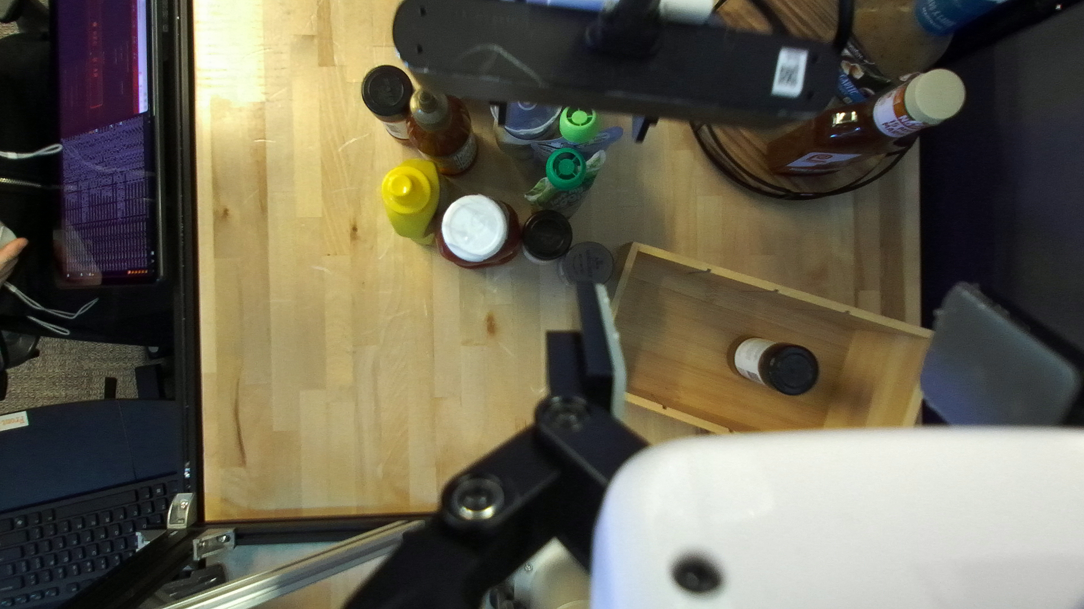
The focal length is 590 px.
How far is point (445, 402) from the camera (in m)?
0.626
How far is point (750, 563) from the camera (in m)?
0.071
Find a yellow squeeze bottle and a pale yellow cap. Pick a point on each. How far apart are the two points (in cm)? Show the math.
Yellow squeeze bottle: at (412, 180), depth ≈ 47.6 cm
Pale yellow cap: at (935, 89), depth ≈ 40.2 cm
Gap in the image plane ≈ 37.2 cm
Depth gap = 47.6 − 40.2 = 7.4 cm
Straight-line distance = √(gap in the image plane² + depth gap²) = √(37.2² + 7.4²) = 37.9 cm
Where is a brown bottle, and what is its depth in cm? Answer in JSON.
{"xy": [856, 129], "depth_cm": 46.8}
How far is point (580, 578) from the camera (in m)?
0.603
